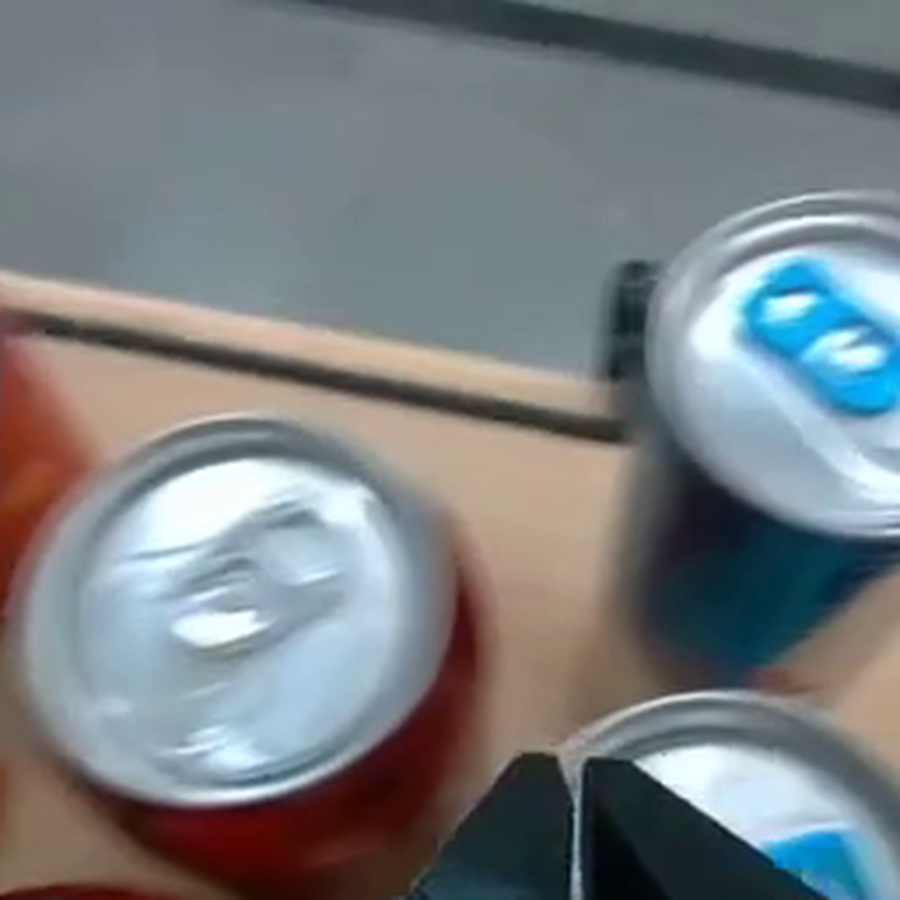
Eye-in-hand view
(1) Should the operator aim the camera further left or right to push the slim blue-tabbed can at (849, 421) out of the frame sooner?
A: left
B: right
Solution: A
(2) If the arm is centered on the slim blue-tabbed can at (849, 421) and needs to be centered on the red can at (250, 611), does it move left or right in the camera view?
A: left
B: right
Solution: A
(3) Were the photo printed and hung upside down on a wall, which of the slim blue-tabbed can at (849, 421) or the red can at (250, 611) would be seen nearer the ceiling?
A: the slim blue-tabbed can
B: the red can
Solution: B
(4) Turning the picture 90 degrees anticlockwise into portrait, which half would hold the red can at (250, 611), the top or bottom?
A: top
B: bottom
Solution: B
